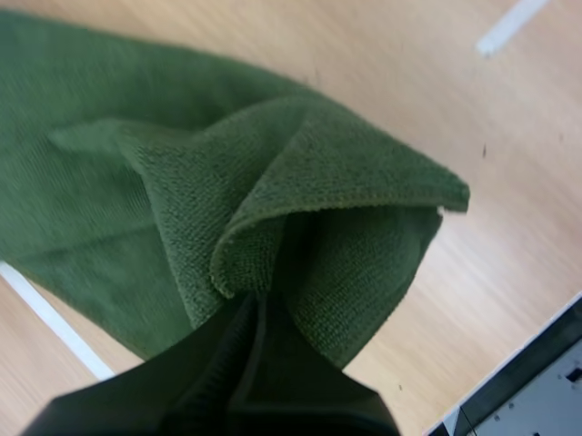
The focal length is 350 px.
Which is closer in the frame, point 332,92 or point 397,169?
point 397,169

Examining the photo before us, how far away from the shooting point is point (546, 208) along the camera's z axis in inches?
8.07

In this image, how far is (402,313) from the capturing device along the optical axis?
21.5 centimetres

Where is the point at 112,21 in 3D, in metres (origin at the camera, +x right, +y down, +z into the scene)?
(-0.117, -0.124, 0.222)

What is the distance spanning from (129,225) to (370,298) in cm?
17.5

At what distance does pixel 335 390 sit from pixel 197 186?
0.110 metres

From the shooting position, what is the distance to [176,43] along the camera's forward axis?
0.719 feet

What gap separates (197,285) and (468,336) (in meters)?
0.167

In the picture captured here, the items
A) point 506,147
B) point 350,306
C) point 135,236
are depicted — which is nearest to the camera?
point 350,306

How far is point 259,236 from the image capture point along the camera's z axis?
135mm

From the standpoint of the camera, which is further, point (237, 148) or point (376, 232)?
point (237, 148)

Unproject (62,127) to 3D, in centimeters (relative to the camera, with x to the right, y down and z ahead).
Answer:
(-16.2, -6.1, 24.1)

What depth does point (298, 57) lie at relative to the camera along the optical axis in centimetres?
21.4

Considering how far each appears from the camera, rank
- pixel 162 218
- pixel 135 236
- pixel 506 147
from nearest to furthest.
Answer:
1. pixel 162 218
2. pixel 506 147
3. pixel 135 236

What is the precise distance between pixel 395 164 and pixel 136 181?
0.542 ft

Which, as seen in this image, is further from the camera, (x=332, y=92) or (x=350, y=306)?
(x=332, y=92)

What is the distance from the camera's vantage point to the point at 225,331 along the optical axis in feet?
0.293

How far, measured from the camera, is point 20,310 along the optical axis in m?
0.237

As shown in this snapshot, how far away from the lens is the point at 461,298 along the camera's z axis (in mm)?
212

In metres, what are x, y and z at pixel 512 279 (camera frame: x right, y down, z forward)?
(0.128, 0.038, 0.209)

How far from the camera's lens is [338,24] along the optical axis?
0.691 feet

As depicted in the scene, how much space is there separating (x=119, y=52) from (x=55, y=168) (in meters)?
0.092

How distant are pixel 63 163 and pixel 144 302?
0.370 ft
